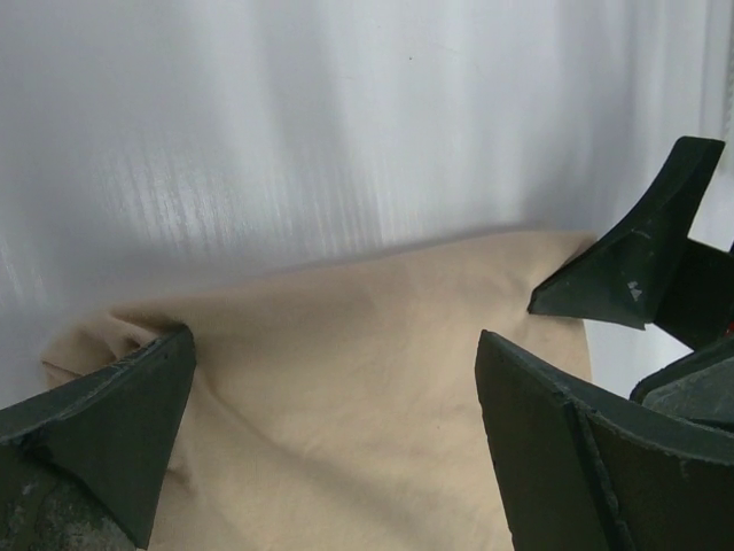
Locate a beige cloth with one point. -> (346,402)
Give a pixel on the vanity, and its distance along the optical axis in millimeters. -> no vanity visible
